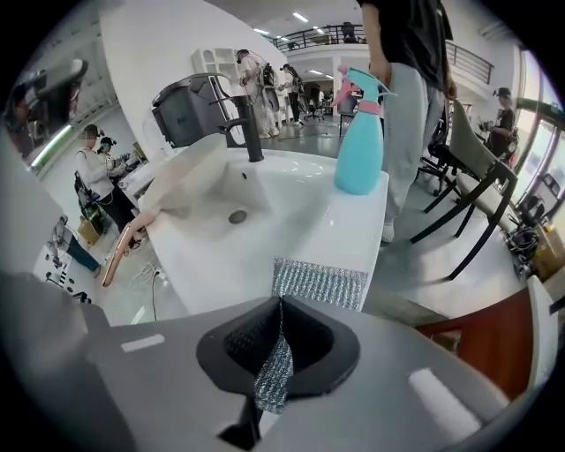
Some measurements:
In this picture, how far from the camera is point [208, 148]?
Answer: around 15.4 inches
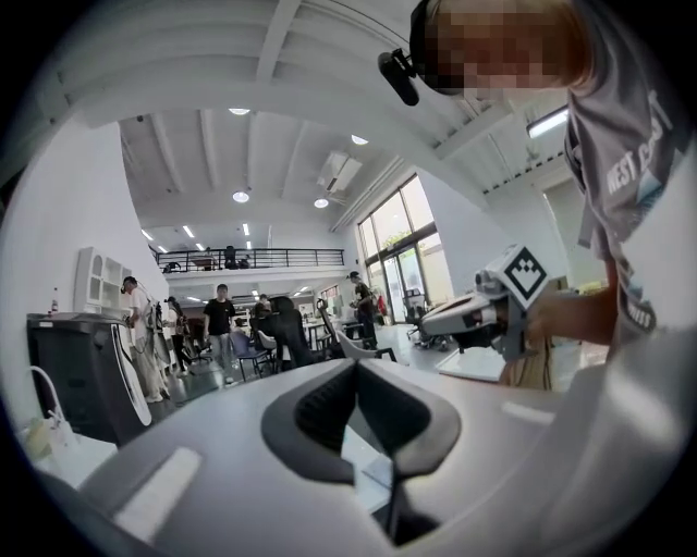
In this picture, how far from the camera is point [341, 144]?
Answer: around 173.9 inches
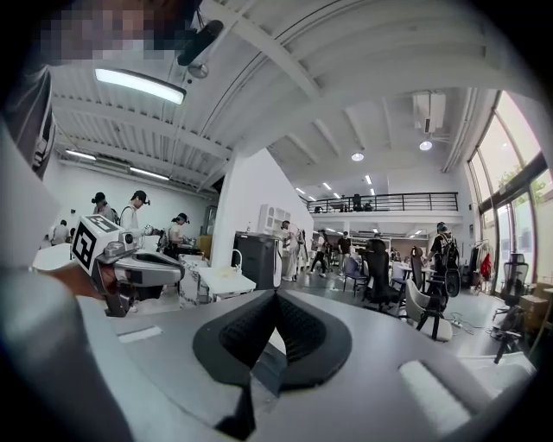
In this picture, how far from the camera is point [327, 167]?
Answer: around 281.5 inches
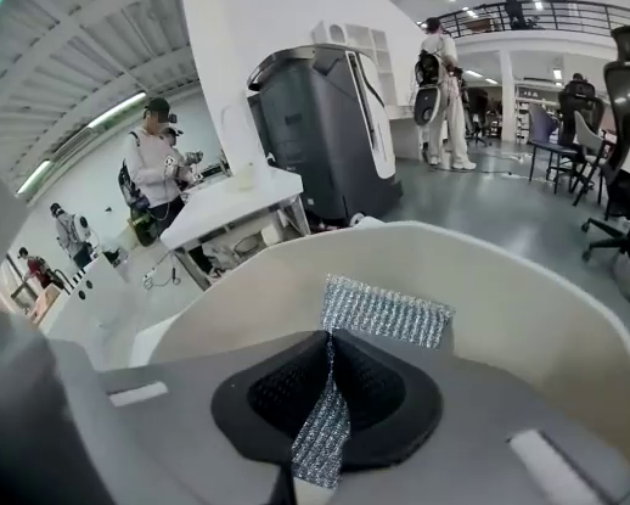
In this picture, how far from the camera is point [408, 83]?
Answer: around 77.5 inches
